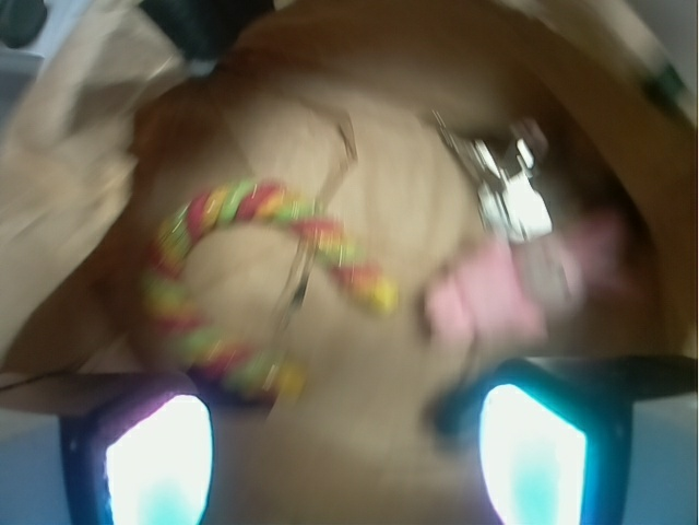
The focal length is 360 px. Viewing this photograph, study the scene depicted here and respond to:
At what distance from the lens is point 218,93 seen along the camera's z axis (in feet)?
0.606

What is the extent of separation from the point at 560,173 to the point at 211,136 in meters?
0.181

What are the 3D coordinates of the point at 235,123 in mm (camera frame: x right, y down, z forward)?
(-51, -76, 186)

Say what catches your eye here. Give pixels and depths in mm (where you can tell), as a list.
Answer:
- pink bunny (492, 289): 170 mm
- multicolored rope (168, 293)

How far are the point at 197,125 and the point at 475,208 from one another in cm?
15.4

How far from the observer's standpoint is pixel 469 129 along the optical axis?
19.1 centimetres

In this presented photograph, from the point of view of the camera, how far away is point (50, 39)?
0.209 metres

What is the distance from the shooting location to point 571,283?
0.164 meters

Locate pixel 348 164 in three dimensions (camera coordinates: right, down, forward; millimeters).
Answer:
(9, -55, 193)

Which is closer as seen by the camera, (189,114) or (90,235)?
(90,235)

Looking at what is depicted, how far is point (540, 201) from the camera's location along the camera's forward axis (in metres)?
0.180

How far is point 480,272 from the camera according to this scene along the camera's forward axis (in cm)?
17.0

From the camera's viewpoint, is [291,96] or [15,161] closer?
[15,161]

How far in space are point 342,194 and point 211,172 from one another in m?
0.069

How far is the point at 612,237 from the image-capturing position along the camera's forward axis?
16.4 centimetres

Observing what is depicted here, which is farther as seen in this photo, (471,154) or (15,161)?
(471,154)

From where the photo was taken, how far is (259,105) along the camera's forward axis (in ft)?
0.615

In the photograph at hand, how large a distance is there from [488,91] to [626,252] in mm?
103
